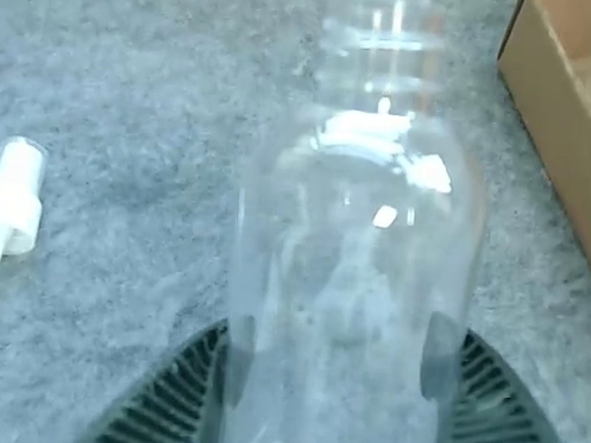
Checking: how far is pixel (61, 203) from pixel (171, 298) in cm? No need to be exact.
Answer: Roughly 6cm.
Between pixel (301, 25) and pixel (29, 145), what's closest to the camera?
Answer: Pixel (29, 145).
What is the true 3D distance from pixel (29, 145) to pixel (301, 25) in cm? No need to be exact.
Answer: Roughly 13cm.
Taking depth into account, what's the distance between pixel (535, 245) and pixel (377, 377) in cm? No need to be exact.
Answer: Roughly 11cm.
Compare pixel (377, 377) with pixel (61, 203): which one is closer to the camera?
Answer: Pixel (377, 377).
